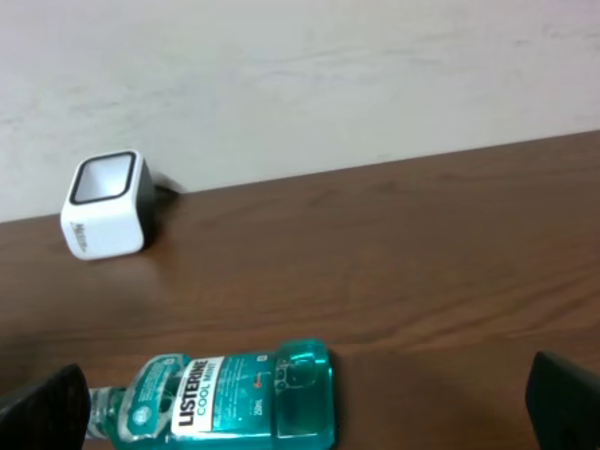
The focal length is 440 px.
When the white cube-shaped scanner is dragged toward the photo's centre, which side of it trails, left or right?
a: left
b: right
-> a
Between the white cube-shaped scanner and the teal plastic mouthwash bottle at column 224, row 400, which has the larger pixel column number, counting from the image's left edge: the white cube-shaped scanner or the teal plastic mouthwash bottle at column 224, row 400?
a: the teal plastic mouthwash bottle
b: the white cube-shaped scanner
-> a
